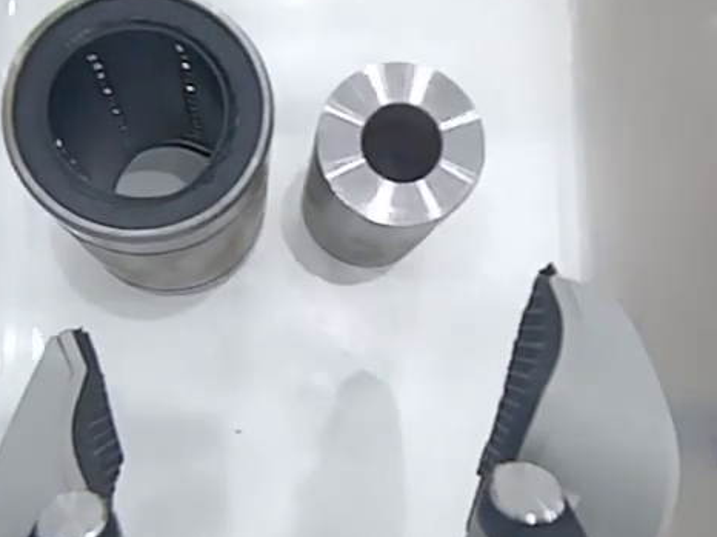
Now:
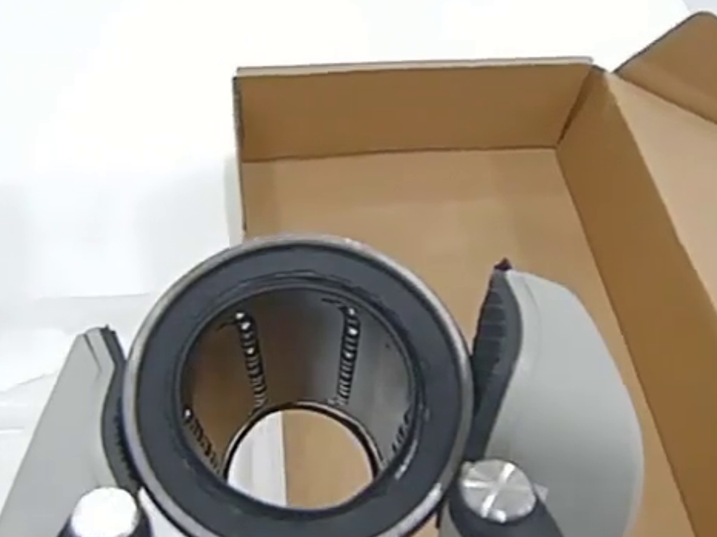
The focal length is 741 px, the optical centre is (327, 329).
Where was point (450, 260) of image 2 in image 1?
out of view
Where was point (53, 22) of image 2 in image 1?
out of view
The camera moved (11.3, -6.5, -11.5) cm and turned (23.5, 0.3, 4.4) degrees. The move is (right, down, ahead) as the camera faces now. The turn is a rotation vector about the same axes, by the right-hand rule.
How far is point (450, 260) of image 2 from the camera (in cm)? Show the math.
In image 1: out of view, so can't triangulate
Depth ≈ 41.8 cm
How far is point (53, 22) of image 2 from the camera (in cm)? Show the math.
In image 1: out of view, so can't triangulate
Depth ≈ 50.0 cm
